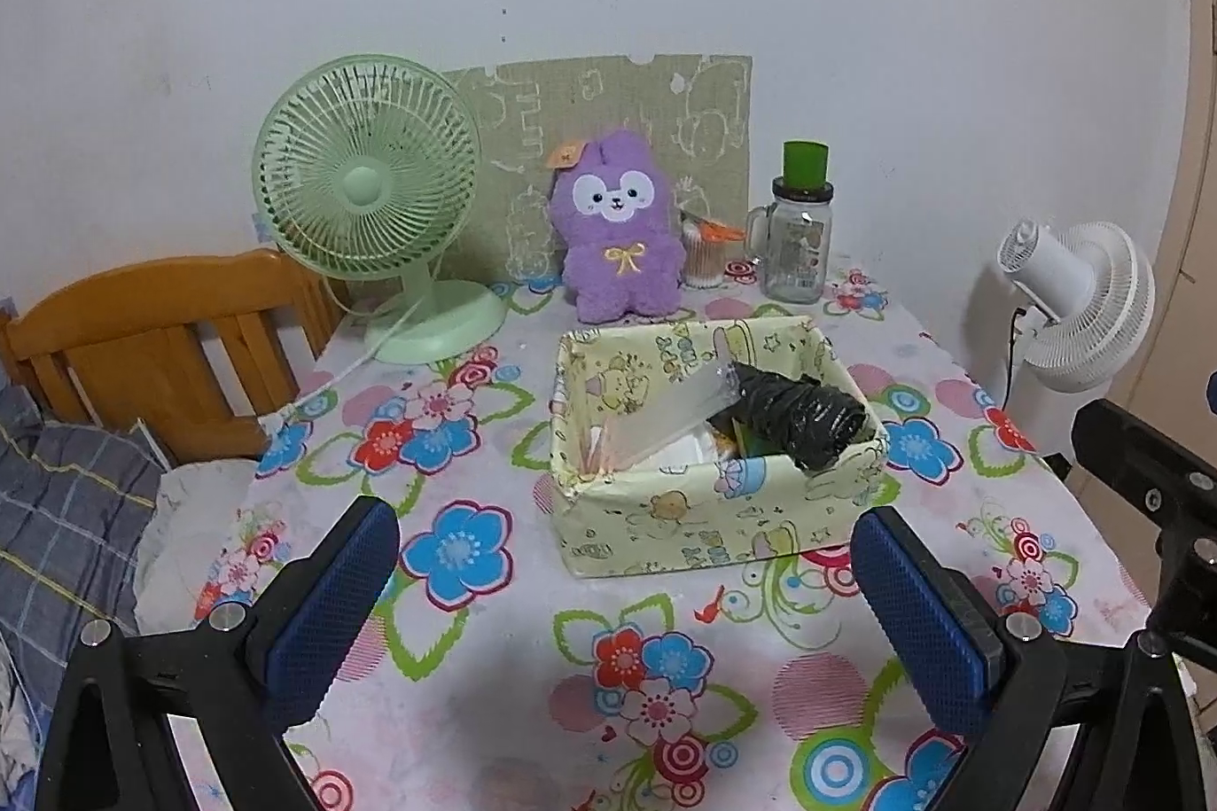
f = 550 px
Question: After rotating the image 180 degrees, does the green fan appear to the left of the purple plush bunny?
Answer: no

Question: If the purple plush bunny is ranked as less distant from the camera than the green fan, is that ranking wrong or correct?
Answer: wrong

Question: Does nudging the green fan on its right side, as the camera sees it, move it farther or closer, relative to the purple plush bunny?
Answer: farther

